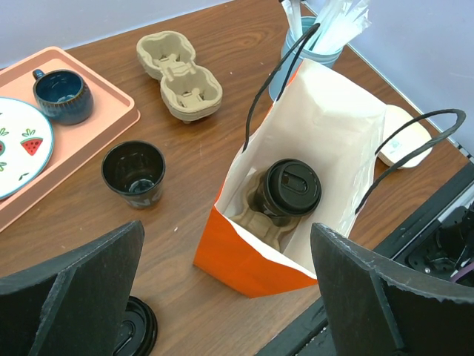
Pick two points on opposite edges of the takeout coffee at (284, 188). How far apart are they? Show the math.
True size ~ 8.8 cm
Opposite edges: (261, 179), (318, 202)
Size in the image = sqrt((318 - 261)**2 + (202 - 179)**2) = 61 px
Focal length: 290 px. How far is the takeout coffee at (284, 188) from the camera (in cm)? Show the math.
Depth = focal length * true size / size in the image = 290 * 8.8 / 61 = 41.8 cm
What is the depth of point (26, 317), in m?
0.067
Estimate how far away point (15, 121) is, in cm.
49.6
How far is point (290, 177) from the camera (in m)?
0.412
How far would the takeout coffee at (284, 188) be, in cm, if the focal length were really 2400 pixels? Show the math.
Depth = focal length * true size / size in the image = 2400 * 8.8 / 61 = 346.2 cm
